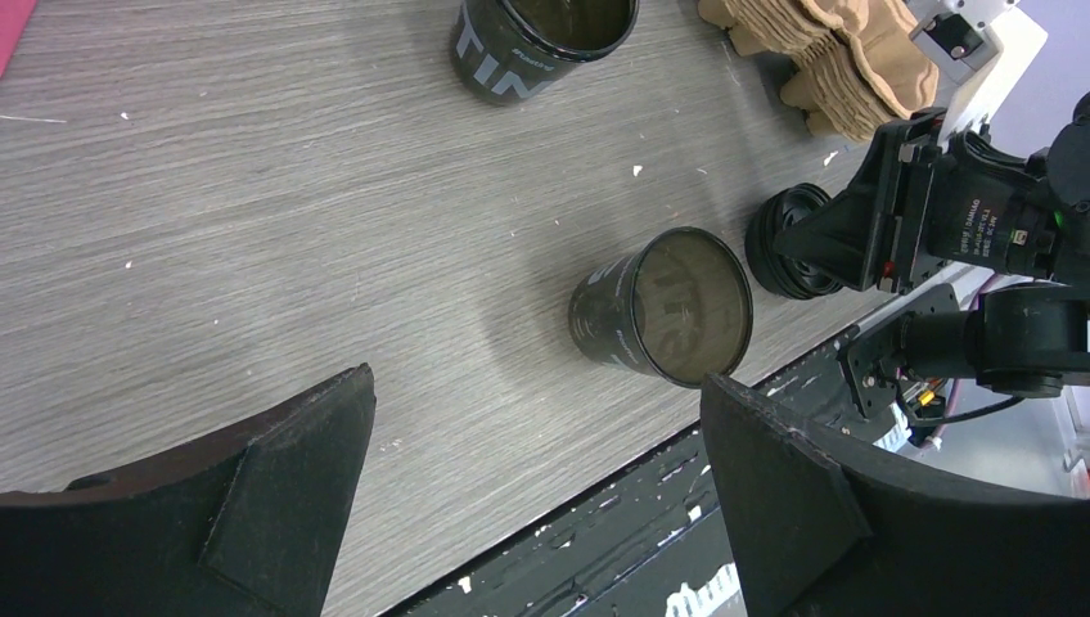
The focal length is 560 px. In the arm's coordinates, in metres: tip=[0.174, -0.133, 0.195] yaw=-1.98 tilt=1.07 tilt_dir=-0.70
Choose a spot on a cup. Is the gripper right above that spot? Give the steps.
Cup: pixel (523, 41)
Going straight down, the gripper lands at: (384, 379)
Offset right in the picture ≈ 0.042 m
Offset up in the picture ≈ 0.167 m
Picture right, in the arm's axes = (cos(yaw), sin(yaw)) = (cos(-1.98), sin(-1.98)) = (-0.398, -0.917)
Picture up, in the arm's axes = (-sin(yaw), cos(yaw)) = (0.917, -0.398)
Move = offset right × picture right + offset up × picture up = 0.042 × (-0.398, -0.917) + 0.167 × (0.917, -0.398) = (0.136, -0.105) m
Goal = tip + move = (0.174, -0.133) + (0.136, -0.105) = (0.310, -0.238) m
Distance to move = √(0.136² + (-0.105)²) = 0.172 m
Lined up (within 0.02 m)? 0.172 ≥ 0.02, so no
